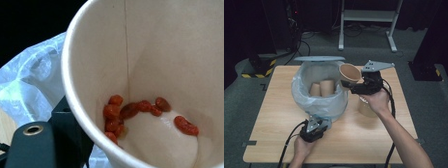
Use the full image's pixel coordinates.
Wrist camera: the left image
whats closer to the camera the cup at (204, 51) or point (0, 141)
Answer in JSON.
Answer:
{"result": "cup at (204, 51)"}
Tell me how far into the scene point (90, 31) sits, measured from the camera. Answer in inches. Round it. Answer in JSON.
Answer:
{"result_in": 3}
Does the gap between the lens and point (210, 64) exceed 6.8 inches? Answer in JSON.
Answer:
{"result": false}
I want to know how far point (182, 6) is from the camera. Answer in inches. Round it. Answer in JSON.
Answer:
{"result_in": 4}
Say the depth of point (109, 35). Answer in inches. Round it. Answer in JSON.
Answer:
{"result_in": 4}
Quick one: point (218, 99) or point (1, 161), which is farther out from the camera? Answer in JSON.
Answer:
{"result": "point (218, 99)"}
